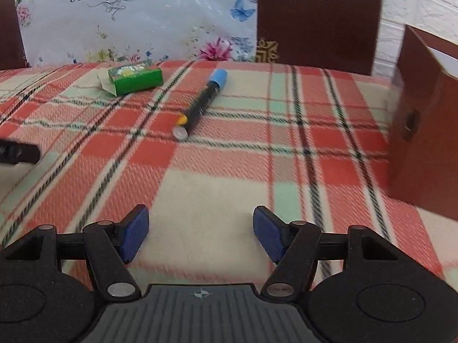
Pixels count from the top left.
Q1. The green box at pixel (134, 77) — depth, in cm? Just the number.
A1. 30.0

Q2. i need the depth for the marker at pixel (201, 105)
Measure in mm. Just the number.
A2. 267

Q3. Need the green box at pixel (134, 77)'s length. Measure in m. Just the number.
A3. 0.060

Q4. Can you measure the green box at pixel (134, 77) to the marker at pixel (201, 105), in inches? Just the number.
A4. 3.6

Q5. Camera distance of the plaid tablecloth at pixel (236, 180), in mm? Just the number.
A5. 193

